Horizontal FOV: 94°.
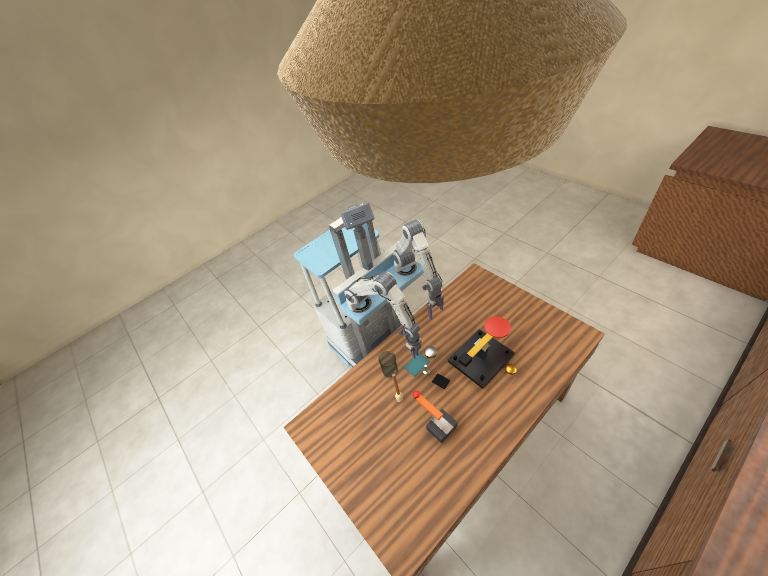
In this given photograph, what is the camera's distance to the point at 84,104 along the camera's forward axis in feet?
9.43

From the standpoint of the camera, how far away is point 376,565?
2068mm

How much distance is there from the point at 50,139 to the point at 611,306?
187.86 inches

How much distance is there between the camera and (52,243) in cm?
316.5

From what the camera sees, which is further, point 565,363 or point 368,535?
point 565,363

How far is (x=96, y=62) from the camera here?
110.46 inches

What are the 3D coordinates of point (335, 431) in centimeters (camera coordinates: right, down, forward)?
(-25.0, 74.0, 183.6)

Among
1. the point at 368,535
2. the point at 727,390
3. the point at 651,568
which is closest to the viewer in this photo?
the point at 368,535

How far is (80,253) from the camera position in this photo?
3341mm

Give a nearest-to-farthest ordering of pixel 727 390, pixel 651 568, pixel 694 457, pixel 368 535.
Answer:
pixel 368 535 → pixel 651 568 → pixel 694 457 → pixel 727 390

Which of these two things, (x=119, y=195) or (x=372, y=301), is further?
(x=119, y=195)

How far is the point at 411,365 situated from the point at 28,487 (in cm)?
310.8

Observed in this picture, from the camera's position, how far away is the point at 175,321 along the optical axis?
11.936 ft

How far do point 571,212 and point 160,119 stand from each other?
4189mm

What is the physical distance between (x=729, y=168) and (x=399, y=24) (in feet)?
10.68

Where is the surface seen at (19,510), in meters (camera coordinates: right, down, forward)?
(-2.644, 1.614, 2.583)

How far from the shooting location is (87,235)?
3.31 metres

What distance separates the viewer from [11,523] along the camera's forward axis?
253.0 centimetres

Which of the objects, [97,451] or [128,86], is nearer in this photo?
[97,451]

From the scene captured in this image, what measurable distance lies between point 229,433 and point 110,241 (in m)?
2.27

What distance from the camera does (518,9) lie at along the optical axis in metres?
0.55

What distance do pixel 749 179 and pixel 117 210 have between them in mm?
5158

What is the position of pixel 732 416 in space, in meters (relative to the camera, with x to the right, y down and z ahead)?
(1.937, 0.714, 1.979)
